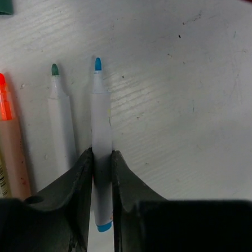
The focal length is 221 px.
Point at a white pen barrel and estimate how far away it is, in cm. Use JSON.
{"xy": [101, 117], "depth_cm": 12.2}
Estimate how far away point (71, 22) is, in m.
0.127
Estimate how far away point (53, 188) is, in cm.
8.6
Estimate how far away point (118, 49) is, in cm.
13.7
